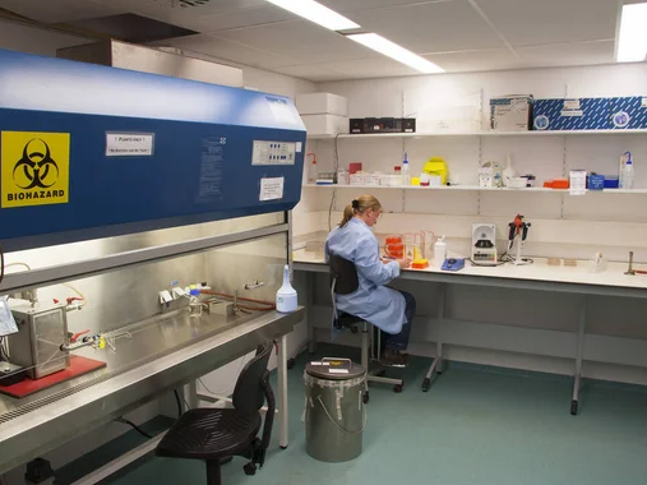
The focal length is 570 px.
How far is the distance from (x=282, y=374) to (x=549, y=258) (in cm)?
218

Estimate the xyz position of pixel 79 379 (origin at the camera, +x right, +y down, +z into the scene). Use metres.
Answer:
(-0.84, 0.47, 1.94)

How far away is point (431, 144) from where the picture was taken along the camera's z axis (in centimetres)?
436

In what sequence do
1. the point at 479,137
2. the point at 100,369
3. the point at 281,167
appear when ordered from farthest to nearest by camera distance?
the point at 479,137 → the point at 281,167 → the point at 100,369

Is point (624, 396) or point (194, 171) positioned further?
point (624, 396)

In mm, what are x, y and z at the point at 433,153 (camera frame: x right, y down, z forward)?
(839, -679, 4371)

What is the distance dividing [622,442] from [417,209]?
6.88ft

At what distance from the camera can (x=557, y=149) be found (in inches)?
158

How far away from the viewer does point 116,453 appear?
292cm

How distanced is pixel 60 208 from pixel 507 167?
3.25 meters

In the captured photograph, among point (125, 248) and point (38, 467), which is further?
point (125, 248)

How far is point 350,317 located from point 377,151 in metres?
1.55

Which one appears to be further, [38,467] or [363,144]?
[363,144]

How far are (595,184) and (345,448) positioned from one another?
2.30 m

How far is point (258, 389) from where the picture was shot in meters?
2.11

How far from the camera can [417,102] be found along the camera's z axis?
4.34m

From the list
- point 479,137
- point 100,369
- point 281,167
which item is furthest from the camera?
point 479,137

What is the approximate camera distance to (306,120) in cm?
425

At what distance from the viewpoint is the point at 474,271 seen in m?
3.67

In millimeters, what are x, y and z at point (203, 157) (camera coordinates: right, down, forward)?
(-440, -311, 2081)

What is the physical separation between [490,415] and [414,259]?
1.11 m

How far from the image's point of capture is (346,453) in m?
2.92

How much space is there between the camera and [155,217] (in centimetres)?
197
